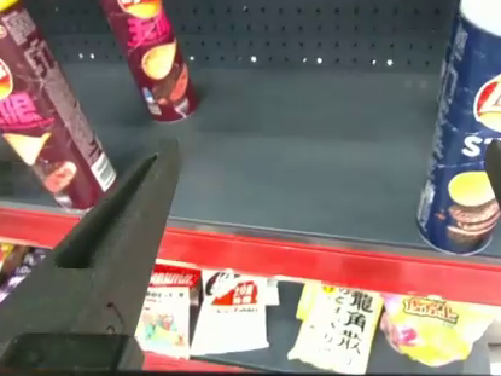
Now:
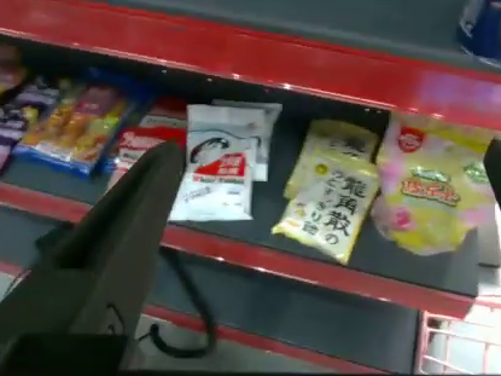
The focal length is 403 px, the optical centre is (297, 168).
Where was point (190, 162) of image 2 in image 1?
[206, 294]
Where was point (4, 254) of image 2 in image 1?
out of view
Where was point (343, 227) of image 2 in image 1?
[355, 346]
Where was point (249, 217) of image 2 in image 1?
[265, 343]
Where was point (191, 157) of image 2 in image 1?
[206, 289]
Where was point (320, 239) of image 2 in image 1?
[335, 361]
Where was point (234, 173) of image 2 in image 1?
[248, 301]
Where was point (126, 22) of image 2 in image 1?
hidden
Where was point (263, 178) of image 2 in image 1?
[275, 302]
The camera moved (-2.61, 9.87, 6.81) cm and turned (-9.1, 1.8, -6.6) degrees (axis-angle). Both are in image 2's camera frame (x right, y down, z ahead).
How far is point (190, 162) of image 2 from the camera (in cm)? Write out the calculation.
Match in image 1: (206, 294)
Lens distortion: small
Without the rotation = (206, 294) rotated by (9.1, -1.8, 6.6) degrees = (186, 216)
Shift in y = 216 - 162 = 54 px
Pixels from centre = 216 - 168 = 48 px
Depth = (focal length * move down - pixels from centre * move ahead) / shift = (403 * 9.87 - 48 * 6.81) / 54 = (3977.61 - 326.88) / 54 = 3650.73 / 54 = 67.6 cm
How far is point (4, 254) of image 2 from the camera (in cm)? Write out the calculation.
Match in image 1: out of view, so can't triangulate
Estimated depth ≈ 104.7 cm
